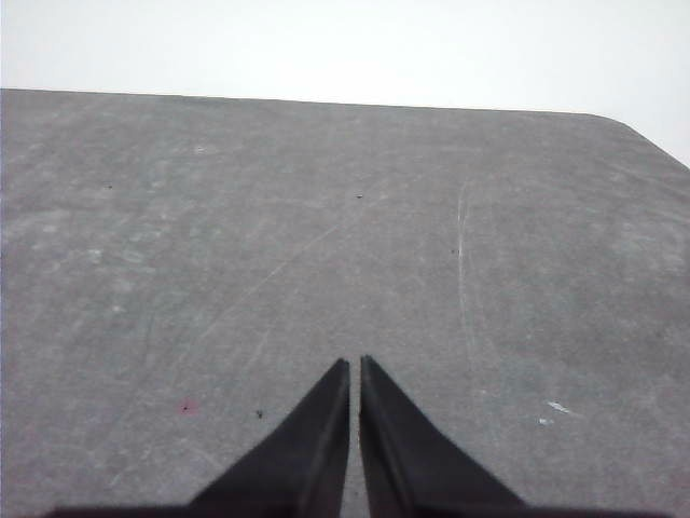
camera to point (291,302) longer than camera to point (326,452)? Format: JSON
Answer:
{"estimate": true}
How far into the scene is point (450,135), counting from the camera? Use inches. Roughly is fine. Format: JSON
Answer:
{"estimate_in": 24}
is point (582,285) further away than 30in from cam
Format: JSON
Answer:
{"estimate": false}
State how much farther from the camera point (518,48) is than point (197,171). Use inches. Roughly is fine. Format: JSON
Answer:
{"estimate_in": 6}
